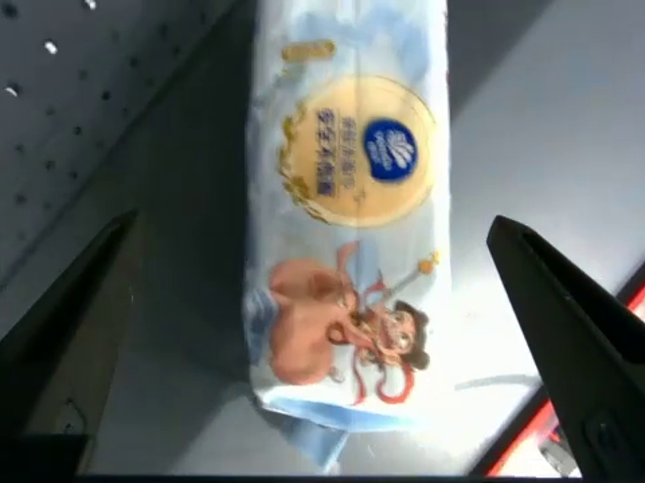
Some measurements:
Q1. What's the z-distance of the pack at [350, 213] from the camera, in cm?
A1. Depth: 16.1 centimeters.

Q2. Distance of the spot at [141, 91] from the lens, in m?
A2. It's about 0.259 meters away.

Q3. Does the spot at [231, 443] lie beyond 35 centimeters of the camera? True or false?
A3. False

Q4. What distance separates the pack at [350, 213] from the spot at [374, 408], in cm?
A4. I'd say 7.1 centimeters.

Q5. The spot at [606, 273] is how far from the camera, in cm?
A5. It's roughly 25.7 centimeters from the lens.

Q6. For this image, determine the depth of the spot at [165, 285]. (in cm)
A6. The depth is 26.5 centimeters.

